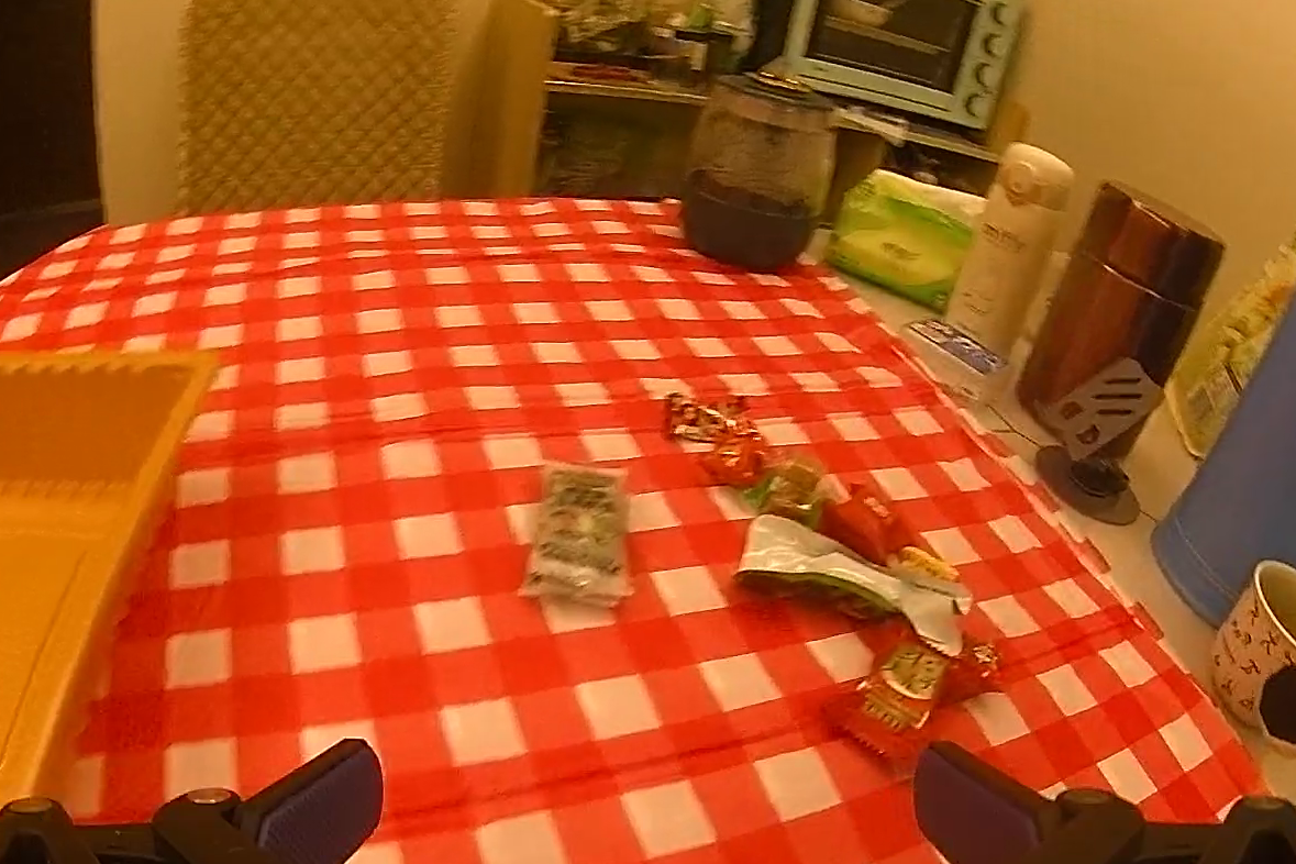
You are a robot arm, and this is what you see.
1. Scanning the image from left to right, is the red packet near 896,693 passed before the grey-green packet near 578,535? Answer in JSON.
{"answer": "no"}
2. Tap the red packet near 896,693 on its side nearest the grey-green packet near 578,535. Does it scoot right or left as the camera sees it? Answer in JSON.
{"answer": "right"}
